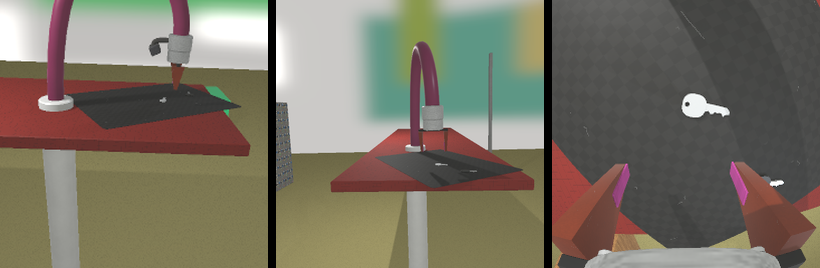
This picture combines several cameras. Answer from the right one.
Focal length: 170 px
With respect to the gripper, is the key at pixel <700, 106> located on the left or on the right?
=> Right for the key at pixel <700, 106>.
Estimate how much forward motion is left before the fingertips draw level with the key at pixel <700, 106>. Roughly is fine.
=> 5 centimetres more.
